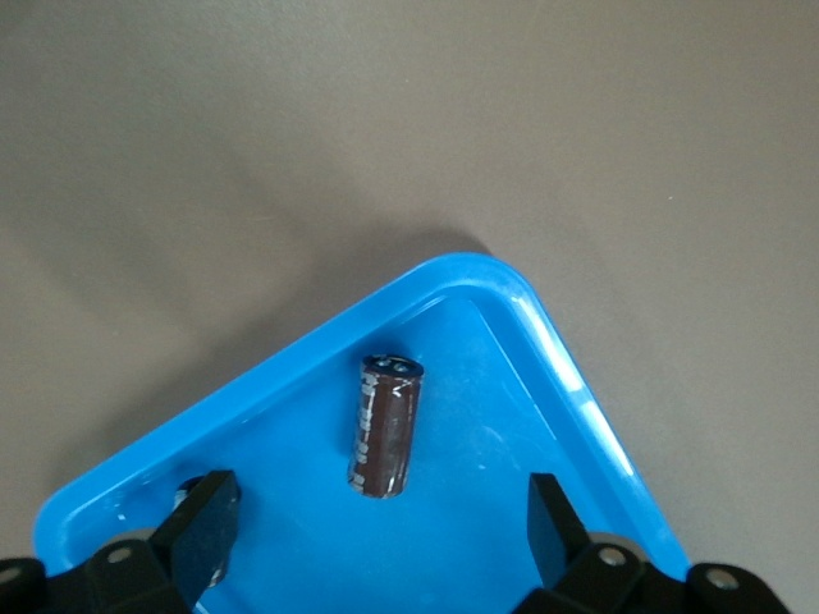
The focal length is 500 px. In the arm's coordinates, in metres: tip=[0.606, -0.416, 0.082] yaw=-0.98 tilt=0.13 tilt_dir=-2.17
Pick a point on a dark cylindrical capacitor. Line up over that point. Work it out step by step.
Dark cylindrical capacitor: pixel (390, 377)
Spot straight below the gripper: (383, 428)
Offset right in the image ≈ 0.004 m
Offset up in the image ≈ 0.024 m
Image right, in the arm's axes = (cos(yaw), sin(yaw)) = (cos(-0.98), sin(-0.98)) = (0.557, -0.830)
Image up, in the arm's axes = (-sin(yaw), cos(yaw)) = (0.830, 0.557)
Move = offset right × image right + offset up × image up = 0.004 × (0.557, -0.830) + 0.024 × (0.830, 0.557) = (0.022, 0.010) m
Goal = tip + move = (0.606, -0.416) + (0.022, 0.010) = (0.628, -0.406) m
Length of the move = √(0.022² + 0.010²) = 0.024 m
Lined up before moving (within 0.02 m)? 0.024 ≥ 0.02, so no
